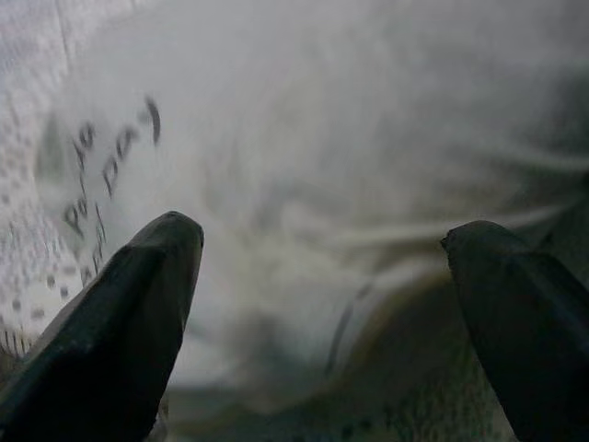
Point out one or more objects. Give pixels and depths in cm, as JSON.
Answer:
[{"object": "pillow fabric", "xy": [304, 139], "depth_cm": 16.0}]

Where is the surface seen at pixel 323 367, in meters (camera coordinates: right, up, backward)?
(0.009, -0.051, -0.126)

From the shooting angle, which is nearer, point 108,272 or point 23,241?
point 108,272

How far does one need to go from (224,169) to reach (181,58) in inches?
3.33

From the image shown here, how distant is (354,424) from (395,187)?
151 mm

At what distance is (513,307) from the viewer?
7.4 centimetres

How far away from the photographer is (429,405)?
23.4cm

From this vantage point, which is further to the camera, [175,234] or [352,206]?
[352,206]

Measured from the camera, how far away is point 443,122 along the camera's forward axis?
0.165 metres

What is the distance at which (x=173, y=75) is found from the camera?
20.0 centimetres

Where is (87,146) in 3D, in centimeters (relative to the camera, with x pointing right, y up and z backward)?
(-12.4, 4.2, -22.5)

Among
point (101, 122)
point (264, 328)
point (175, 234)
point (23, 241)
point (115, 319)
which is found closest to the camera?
point (115, 319)

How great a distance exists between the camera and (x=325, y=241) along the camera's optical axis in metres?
0.143

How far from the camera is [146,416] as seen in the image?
0.236 ft

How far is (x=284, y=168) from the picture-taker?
157mm

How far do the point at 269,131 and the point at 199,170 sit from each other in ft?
0.116

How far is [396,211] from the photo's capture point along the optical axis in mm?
147
